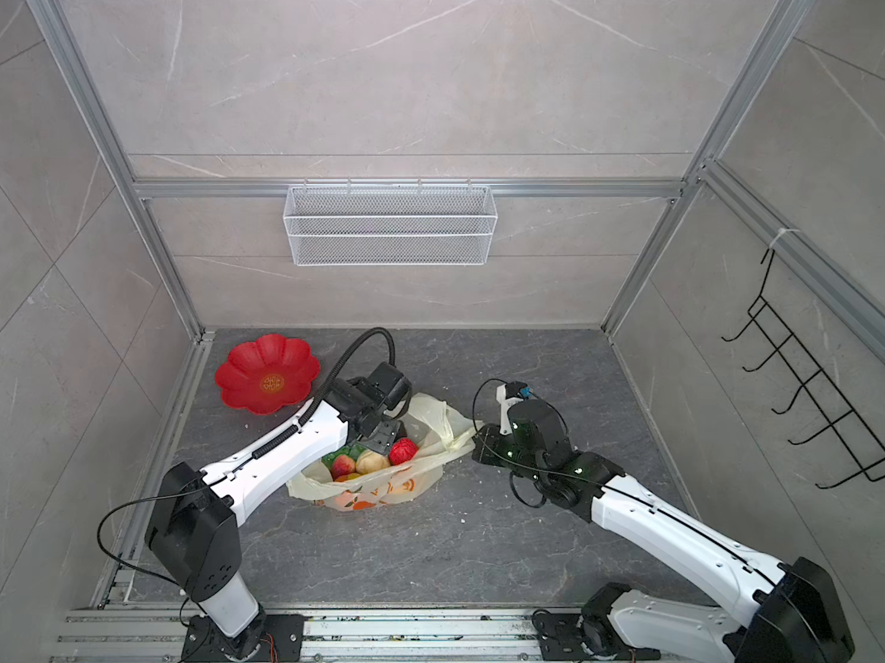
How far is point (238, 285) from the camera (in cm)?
115.6
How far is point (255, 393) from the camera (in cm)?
106.1
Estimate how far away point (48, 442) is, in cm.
72.5
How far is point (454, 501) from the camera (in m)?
0.914
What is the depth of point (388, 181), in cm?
91.8
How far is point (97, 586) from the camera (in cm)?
85.7
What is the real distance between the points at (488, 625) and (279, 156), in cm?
98.5
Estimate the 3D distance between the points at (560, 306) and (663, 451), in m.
0.446
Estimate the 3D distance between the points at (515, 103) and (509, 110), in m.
0.016
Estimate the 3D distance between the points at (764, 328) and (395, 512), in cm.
76.6
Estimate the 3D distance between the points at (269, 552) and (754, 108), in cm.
123.1
